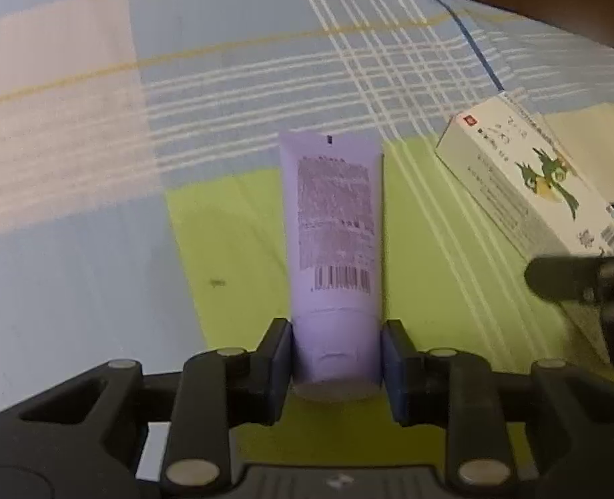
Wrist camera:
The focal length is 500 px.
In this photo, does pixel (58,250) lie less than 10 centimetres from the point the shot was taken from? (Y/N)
N.

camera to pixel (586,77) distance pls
About 25.5 centimetres.

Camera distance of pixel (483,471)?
About 6.2 centimetres.

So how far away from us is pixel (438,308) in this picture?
About 19.0 centimetres.

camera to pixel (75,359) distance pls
About 16.7 centimetres.

